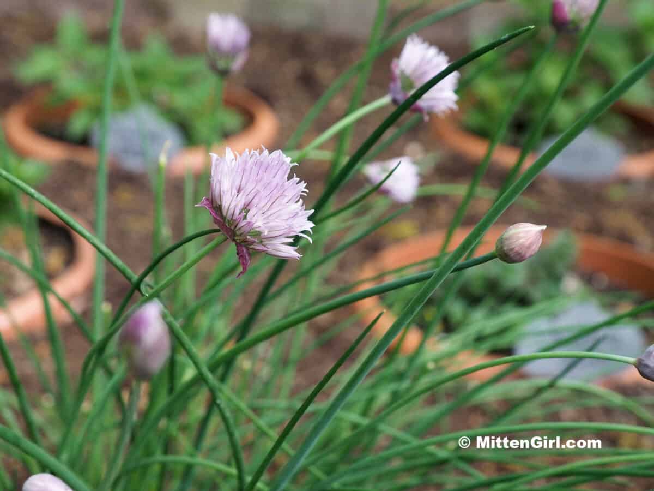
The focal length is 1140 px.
Input: Estimate the distance from the camera to the flower bud seen at (146, 340). [millimeters] No need to be exact.
Output: 337 mm.
Input: Tell me the distance from the viewpoint to the purple chive flower seen at (257, 203). [millimeters] No need to be exact.
Output: 332 mm.
Input: Tell me how far into the scene point (510, 254) sits, measured from the camera. [millimeters] No need to be exact.
Output: 331 mm.
Input: Tell me the distance between the purple chive flower seen at (257, 203) and the flower bud seen at (146, 340). [millimeters] No need to be exact.
Output: 53 mm.
Input: Estimate how far from the lens point (266, 235) is. [millimeters] No need to be exact.
Output: 335 mm.
Input: At what distance from the camera does point (279, 202) appear? [millimeters] No need to be exact.
Output: 333 mm.
Input: At what distance from the camera does point (131, 348) appear? [millimeters] No need to be exact.
Output: 339 mm.
Input: Let me check the distance from point (510, 254) to point (279, 202). [millimeters] No need to be exact.
Output: 69 mm.
